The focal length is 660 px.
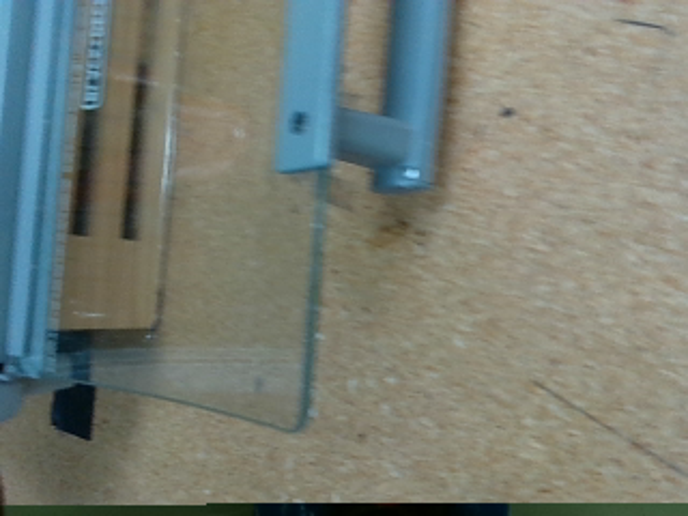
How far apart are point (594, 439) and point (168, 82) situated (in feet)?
0.857

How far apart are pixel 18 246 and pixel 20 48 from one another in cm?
8.7

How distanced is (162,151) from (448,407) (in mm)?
201

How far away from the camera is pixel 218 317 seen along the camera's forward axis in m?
0.306

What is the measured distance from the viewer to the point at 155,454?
13.16 inches

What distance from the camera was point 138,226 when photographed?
32.7cm

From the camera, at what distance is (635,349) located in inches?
7.08

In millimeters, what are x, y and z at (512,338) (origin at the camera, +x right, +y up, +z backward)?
(49, -25, -205)

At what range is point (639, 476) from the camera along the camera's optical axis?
177 mm

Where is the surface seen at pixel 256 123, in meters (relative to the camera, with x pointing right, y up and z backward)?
(-0.044, 0.060, -0.297)

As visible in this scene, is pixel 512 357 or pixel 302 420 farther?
pixel 512 357

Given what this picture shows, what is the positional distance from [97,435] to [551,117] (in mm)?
307

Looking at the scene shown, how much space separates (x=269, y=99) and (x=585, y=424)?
188 millimetres

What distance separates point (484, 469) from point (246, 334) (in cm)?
12.6

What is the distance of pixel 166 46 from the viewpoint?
0.334 metres

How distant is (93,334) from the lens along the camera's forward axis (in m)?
0.313

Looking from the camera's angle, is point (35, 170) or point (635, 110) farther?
point (35, 170)

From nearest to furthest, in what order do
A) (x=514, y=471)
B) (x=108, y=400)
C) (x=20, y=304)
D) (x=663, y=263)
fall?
(x=663, y=263) < (x=514, y=471) < (x=20, y=304) < (x=108, y=400)

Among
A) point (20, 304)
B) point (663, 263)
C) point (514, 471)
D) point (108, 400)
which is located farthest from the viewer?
point (108, 400)

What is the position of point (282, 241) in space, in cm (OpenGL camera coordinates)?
(-3.1, 0.6, -27.9)

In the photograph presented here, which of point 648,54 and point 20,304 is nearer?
point 648,54

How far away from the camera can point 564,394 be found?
7.58 inches

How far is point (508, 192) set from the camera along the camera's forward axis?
0.210m
